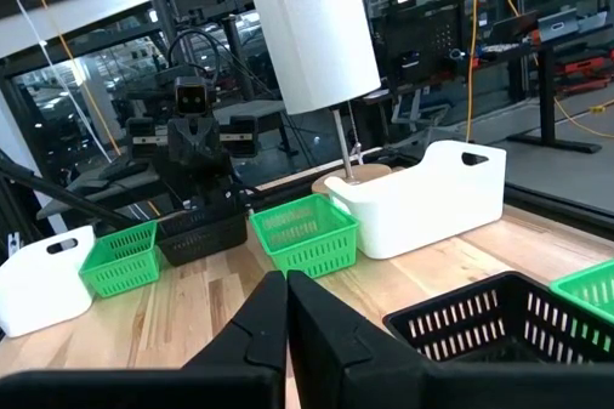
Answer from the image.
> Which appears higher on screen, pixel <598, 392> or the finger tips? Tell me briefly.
The finger tips are higher in the image.
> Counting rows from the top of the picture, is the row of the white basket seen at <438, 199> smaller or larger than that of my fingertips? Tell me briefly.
The row number is smaller for the white basket seen at <438, 199>.
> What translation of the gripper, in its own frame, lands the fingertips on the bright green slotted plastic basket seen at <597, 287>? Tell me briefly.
Looks like 0.242 m right, 0.091 m down and 0.152 m forward.
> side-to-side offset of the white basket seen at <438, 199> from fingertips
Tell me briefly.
Close to 0.206 m right.
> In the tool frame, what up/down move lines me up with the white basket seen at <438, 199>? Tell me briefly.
It's 0.083 m down in the gripper's frame.
